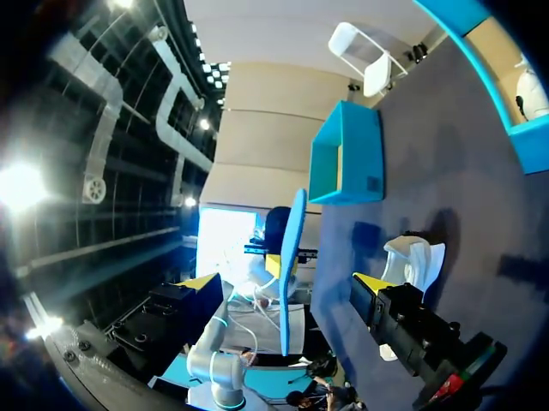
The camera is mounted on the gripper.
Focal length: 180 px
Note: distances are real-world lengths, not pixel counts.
> Between the spot at column 342, row 65 and the spot at column 223, row 201, what's the distance?
1.95 m.
> I want to know how far the spot at column 223, row 201 is from the camera.
2.00 m.
> Say which is nearer to the lens: the spot at column 361, row 294 or the spot at column 209, row 229.
The spot at column 361, row 294.
> Give me the depth of the spot at column 212, row 145.
5.44 m.
> Distance from camera: which is greater, the spot at column 342, row 65 or the spot at column 252, row 205?
The spot at column 252, row 205.
> In this picture, how far from the camera is the spot at column 231, row 186?
2.13 m.
